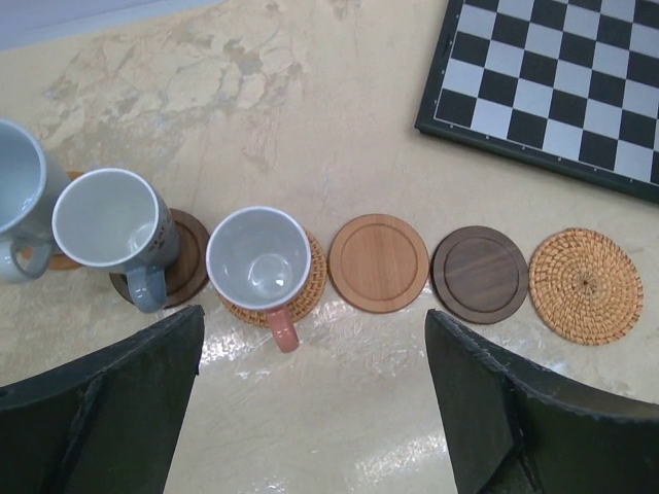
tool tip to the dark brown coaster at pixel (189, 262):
23.0 cm
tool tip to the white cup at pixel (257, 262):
20.3 cm
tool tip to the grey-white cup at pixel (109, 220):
23.0 cm
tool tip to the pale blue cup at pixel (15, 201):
30.1 cm
